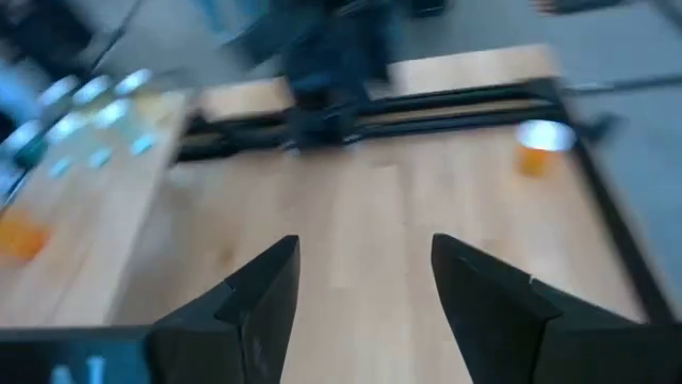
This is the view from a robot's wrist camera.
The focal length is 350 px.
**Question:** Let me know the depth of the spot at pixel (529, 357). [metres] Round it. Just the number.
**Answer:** 0.06

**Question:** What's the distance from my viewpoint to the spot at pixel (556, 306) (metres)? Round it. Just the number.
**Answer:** 0.06

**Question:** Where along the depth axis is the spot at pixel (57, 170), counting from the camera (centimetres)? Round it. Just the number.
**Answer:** 44

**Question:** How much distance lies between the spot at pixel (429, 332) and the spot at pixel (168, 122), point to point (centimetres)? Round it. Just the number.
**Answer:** 42

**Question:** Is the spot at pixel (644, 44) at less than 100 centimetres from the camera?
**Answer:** No

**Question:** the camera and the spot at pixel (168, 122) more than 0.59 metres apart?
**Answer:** No

